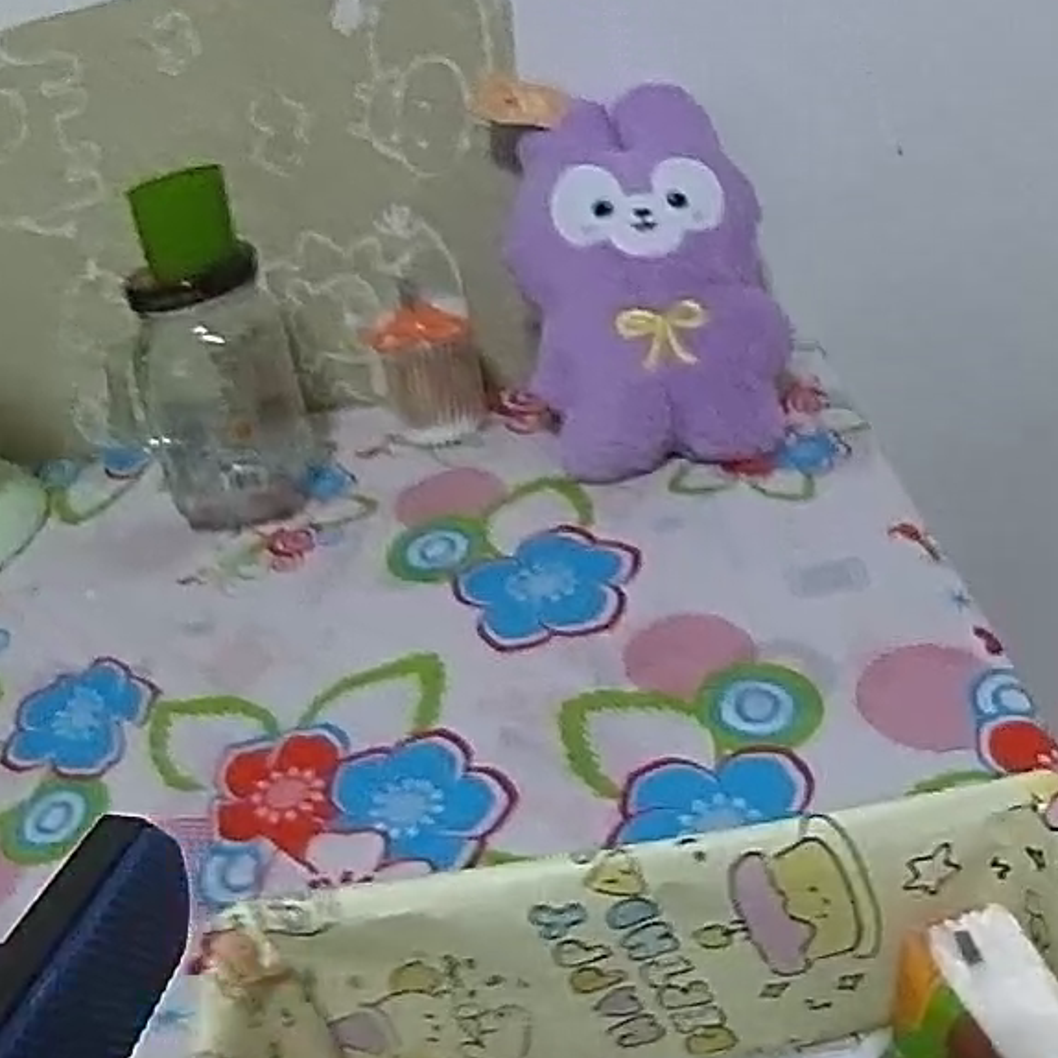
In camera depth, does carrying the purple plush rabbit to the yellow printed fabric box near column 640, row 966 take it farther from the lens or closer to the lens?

Closer

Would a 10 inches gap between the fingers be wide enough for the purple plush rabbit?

Yes

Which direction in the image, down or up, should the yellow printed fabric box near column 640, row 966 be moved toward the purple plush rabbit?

Up

